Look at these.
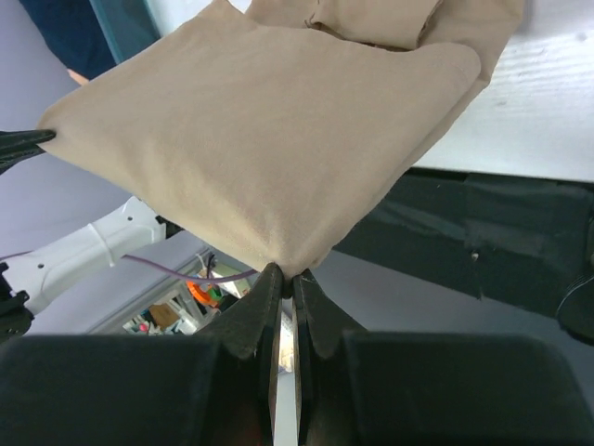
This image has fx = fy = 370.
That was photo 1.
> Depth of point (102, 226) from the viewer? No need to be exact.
Roughly 20 in.
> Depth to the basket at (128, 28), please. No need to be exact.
Roughly 20 in.
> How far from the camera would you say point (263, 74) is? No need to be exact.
Roughly 9 in.
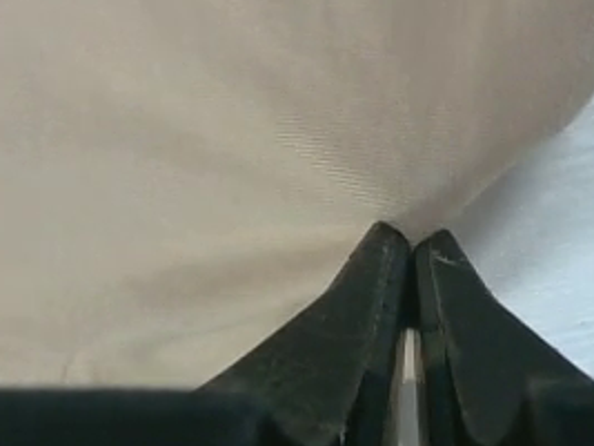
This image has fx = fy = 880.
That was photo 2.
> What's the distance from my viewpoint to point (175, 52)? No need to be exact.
Roughly 9 in.
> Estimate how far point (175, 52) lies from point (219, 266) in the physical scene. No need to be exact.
Roughly 3 in.
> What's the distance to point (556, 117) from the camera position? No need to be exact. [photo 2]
Roughly 8 in.
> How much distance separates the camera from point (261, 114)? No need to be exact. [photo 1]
Roughly 8 in.
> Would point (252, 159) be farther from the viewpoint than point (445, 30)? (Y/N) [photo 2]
Y.
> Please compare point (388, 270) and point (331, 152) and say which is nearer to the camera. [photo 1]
Point (331, 152).
